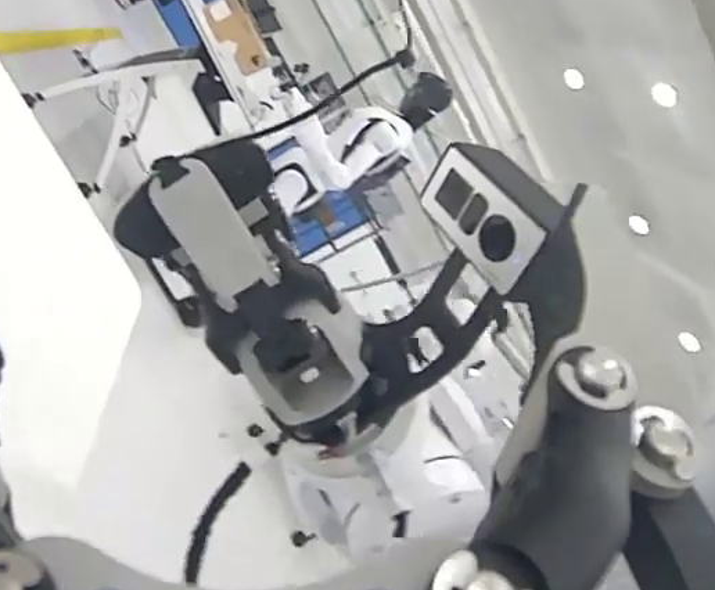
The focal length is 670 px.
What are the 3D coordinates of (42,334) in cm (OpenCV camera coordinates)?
(-24.1, 3.4, 49.4)

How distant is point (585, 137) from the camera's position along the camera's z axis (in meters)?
6.289

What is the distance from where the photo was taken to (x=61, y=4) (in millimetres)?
3381

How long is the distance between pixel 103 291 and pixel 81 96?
8.951ft

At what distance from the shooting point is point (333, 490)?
1.146ft

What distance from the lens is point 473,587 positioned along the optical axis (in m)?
0.066

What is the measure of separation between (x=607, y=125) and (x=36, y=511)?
6.472 m

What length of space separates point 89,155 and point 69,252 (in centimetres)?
235.9

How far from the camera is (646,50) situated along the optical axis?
5295 mm

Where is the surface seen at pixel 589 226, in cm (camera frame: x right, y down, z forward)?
(3.7, -1.1, 11.4)

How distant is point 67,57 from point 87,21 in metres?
0.873

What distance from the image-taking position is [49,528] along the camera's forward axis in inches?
16.02

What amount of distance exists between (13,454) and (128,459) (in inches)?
63.06

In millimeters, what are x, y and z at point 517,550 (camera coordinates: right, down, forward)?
(16, 25, 75)

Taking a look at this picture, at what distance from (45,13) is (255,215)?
3.471m

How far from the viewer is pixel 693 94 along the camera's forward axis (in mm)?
5345

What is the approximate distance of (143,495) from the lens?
6.254ft

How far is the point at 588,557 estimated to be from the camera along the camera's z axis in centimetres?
7.7
